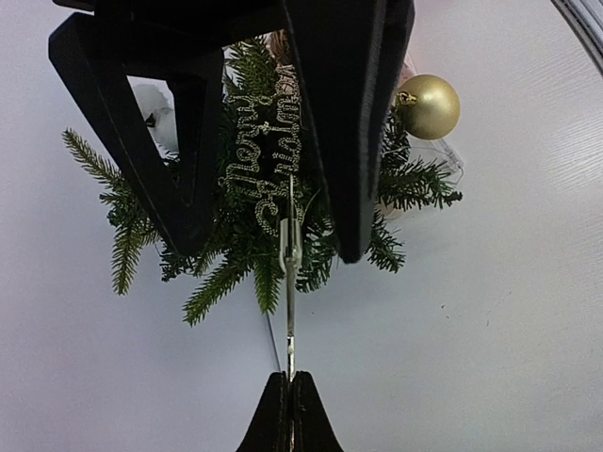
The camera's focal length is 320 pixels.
> distance camera the point at (420, 404)
(Unit: m)
about 0.428 m
> Give an estimate of the distance between the point at (367, 269) and the point at (319, 184). (Unit: m)
about 0.330 m
> Compute the depth of the point at (162, 209) in camera coordinates. (Unit: m)
about 0.088 m
> camera to the point at (126, 62) distance pls
(Unit: m)
about 0.075 m
> Need depth of the point at (319, 184) from the camera. (Unit: m)
about 0.215 m
> Which one is deeper in the image, the point at (264, 225) or the point at (367, 269)?
the point at (367, 269)
> How far are the point at (420, 404) and the point at (126, 62) from each other, in m?
about 0.550 m
